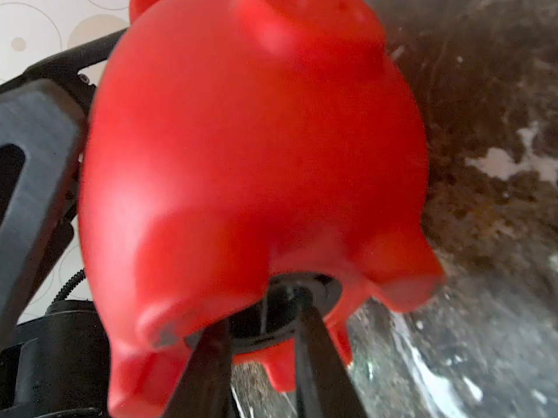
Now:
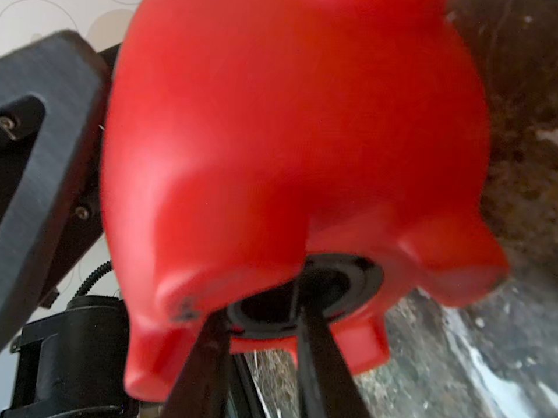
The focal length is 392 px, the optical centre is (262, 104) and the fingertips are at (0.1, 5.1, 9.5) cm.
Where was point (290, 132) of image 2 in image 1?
[252, 173]
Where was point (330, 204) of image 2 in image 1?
[290, 232]
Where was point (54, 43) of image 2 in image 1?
[32, 96]
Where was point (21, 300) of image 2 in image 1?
[9, 322]
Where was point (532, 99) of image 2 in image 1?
[462, 130]
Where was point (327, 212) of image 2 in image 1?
[288, 240]
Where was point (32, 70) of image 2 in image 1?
[11, 120]
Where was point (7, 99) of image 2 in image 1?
out of view
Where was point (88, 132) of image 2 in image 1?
[67, 172]
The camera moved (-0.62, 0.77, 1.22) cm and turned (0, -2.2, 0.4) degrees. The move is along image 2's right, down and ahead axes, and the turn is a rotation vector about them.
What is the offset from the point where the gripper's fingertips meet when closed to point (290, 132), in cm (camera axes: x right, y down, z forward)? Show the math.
In image 1: (252, 173)
Lens distortion: small, but non-square pixels can throw off triangulation
Estimated depth ≈ 7.1 cm
Right of the camera = (x − centre x) × depth / focal length = (290 − 262) × 7.1 / 392 = 0.5 cm
Down from the camera = (y − centre y) × depth / focal length = (132 − 104) × 7.1 / 392 = 0.5 cm
Offset = (right, down, depth) − fingertips = (0.5, 0.5, 7.1) − (0.1, 5.1, 9.5) = (0.4, -4.6, -2.4) cm
Is that point where the fingertips would close? no
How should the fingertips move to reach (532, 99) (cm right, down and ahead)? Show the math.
In image 1: (462, 130)
Lens distortion: small
Without the rotation = (462, 130) rotated by (0, 2.2, -0.4) degrees = (482, 129)
Shift in x = 482 − 532 = -50 px
Pixels from centre = 482 − 262 = 220 px
Depth = (focal length × move right − pixels from centre × move ahead) / shift = (392 × (-0.62) − 220 × 1.22) / (-50) = (-243.04 − 268.4) / (-50) = -511.44 / (-50) = 10.2 cm
Right of the camera = (x − centre x) × depth / focal length = (532 − 262) × 10.2 / 392 = 7.0 cm
Down from the camera = (y − centre y) × depth / focal length = (99 − 104) × 10.2 / 392 = -0.1 cm
Offset = (right, down, depth) − fingertips = (7.0, -0.1, 10.2) − (0.1, 5.1, 9.5) = (6.9, -5.2, 0.7) cm
Is that point where the fingertips would close? no
